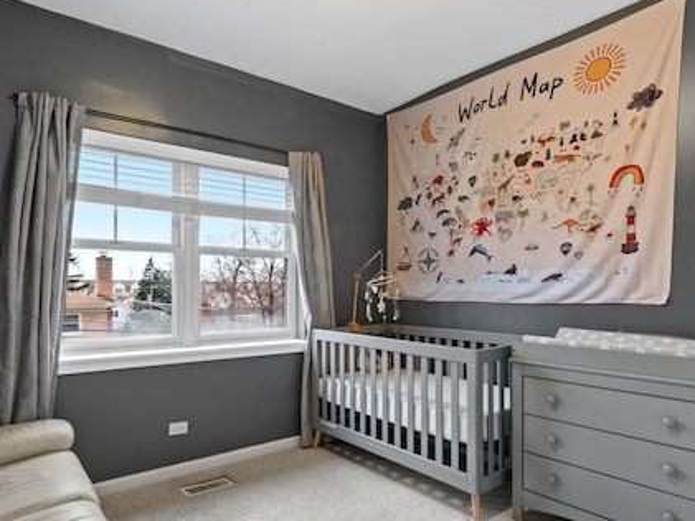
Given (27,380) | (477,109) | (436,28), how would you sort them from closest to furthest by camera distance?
(27,380) < (436,28) < (477,109)

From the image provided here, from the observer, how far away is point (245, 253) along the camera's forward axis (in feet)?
10.3

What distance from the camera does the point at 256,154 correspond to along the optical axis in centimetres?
307

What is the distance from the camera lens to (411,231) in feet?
11.5

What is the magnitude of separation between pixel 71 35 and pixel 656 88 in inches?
114

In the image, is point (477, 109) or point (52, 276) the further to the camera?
point (477, 109)

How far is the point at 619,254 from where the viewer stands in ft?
7.94

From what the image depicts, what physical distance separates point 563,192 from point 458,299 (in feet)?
3.05

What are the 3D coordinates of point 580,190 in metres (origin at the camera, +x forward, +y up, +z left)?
(2.58, 0.37, -1.22)

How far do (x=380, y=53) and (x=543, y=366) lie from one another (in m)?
1.97

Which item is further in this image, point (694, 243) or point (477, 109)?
point (477, 109)

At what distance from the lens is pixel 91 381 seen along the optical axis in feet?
7.76

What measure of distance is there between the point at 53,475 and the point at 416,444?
5.67 feet

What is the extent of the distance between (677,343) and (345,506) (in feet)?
5.59

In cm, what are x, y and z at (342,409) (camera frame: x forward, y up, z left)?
(289, -94, 4)

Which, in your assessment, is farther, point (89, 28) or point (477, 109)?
point (477, 109)

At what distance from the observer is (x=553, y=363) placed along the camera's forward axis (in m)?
2.12

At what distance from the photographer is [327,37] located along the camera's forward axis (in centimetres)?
263

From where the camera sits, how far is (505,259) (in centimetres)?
290

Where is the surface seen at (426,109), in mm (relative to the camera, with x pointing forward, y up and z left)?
(3414, 1066, -549)

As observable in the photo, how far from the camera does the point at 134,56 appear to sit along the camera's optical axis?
8.44ft

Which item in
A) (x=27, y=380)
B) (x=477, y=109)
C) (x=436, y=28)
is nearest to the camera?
(x=27, y=380)

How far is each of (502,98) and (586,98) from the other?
51cm
